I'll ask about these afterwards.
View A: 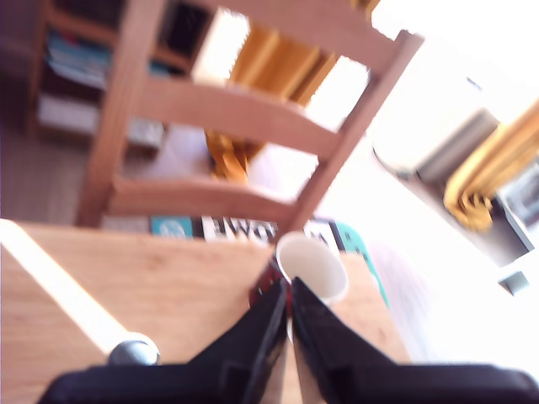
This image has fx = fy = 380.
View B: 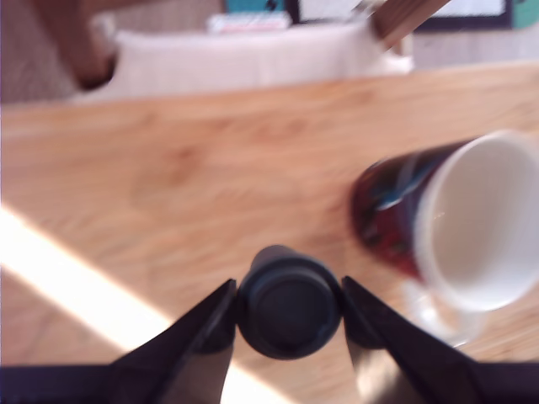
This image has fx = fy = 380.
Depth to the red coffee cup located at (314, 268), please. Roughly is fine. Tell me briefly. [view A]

417mm, roughly.

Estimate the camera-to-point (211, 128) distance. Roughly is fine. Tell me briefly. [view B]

Roughly 213mm from the viewpoint.

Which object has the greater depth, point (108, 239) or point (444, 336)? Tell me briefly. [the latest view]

Point (444, 336), by depth.

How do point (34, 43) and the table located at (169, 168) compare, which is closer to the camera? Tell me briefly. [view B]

The table located at (169, 168), I think.

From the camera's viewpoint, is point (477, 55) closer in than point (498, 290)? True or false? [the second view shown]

False.

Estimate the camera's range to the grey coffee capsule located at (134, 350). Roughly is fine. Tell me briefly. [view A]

Close to 282mm.

